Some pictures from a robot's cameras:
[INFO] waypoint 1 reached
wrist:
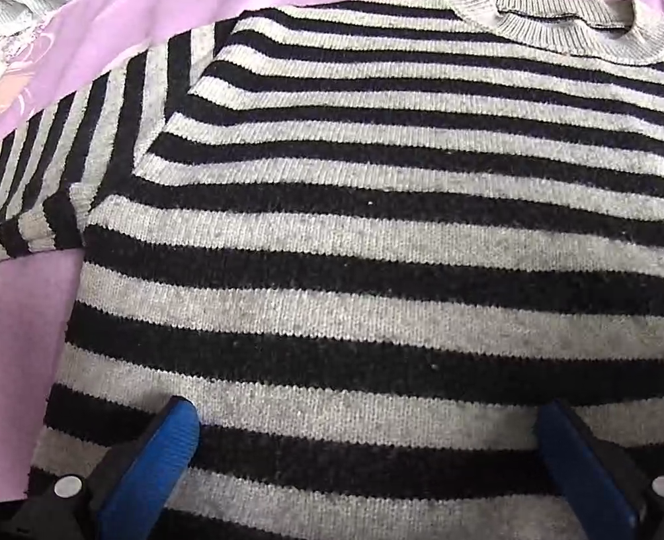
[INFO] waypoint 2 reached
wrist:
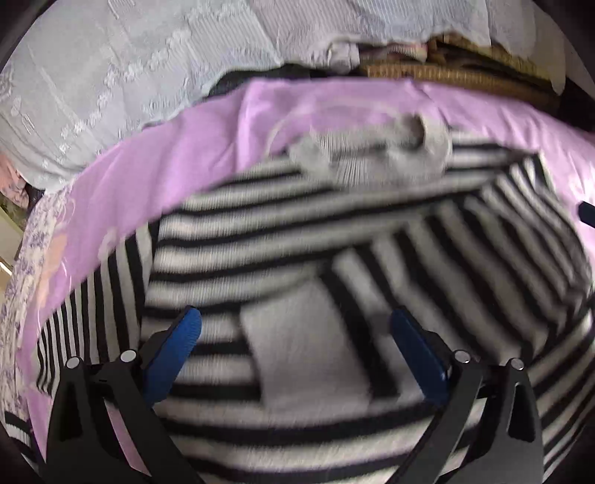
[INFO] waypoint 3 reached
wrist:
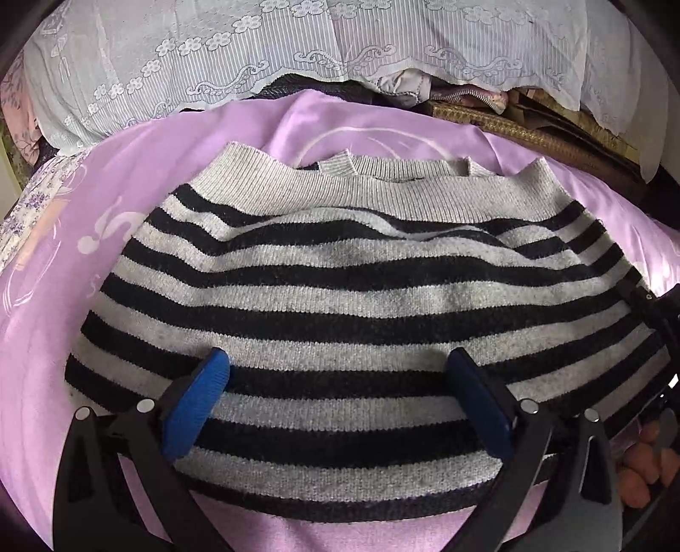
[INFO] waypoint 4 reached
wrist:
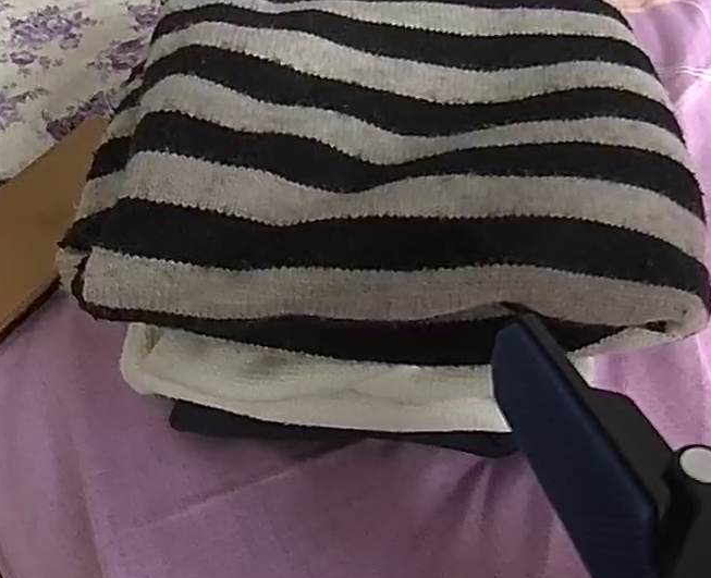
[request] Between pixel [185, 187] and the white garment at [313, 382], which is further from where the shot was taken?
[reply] the white garment at [313, 382]
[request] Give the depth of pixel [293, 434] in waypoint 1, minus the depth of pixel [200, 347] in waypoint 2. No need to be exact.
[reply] -0.03 m
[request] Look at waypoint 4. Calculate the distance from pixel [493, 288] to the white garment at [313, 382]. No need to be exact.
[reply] 0.09 m
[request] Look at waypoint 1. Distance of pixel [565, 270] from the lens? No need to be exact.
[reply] 0.11 m
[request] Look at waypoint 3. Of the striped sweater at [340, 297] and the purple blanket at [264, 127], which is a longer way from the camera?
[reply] the purple blanket
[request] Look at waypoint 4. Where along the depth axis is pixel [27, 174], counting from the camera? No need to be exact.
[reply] 0.38 m
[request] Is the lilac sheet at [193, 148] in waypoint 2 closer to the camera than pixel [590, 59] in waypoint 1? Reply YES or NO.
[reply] NO
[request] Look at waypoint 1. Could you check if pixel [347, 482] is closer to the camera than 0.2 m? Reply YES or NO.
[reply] YES
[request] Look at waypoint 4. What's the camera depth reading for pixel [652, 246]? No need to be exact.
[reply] 0.20 m
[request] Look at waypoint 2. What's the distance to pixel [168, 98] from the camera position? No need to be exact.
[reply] 0.35 m
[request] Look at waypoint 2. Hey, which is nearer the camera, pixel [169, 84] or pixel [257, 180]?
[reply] pixel [257, 180]
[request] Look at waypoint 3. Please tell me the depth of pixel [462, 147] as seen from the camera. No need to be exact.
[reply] 0.24 m
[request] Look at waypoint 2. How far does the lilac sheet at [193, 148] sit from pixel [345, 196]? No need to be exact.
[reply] 0.21 m
